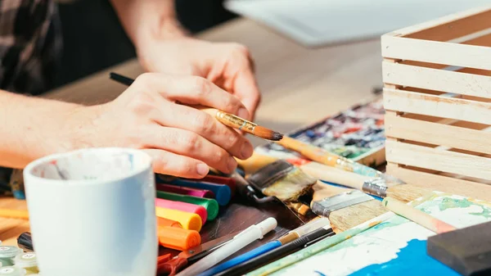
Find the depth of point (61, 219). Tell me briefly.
It's about 61.7 cm away.
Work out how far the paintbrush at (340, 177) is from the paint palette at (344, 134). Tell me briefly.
I get 10.6 cm.
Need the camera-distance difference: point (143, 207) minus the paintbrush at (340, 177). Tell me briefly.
-18.1 cm.
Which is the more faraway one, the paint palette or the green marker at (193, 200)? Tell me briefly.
Probably the paint palette.
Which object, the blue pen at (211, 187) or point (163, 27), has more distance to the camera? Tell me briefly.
Point (163, 27), I'd say.
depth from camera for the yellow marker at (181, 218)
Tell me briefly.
74.6 cm.
